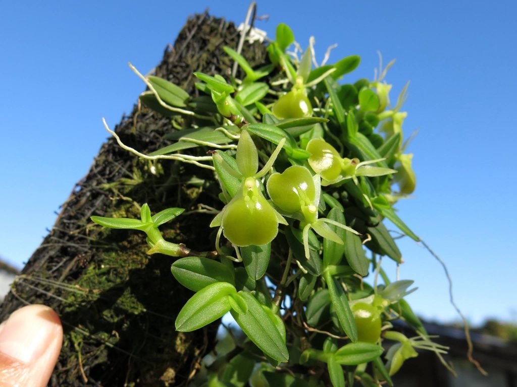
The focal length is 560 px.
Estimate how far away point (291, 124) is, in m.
0.152
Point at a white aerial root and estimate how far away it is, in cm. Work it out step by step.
Location: (161, 156)
Edge pixels: (105, 128), (215, 169)
Size in pixels = √((215 − 105)² + (169 − 128)²) = 117 px
Physical size ≈ 3.1 cm
Depth = focal length × physical size / size in pixels = 560 × 3.1 / 117 = 14.8 cm
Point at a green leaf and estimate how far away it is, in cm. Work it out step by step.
Location: (194, 135)
Edge pixels: (149, 154), (223, 133)
Size in pixels = √((223 − 149)² + (154 − 133)²) = 77 px
Physical size ≈ 2.1 cm
Depth = focal length × physical size / size in pixels = 560 × 2.1 / 77 = 15.3 cm
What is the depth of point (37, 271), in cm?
17.5
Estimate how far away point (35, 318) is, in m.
0.161
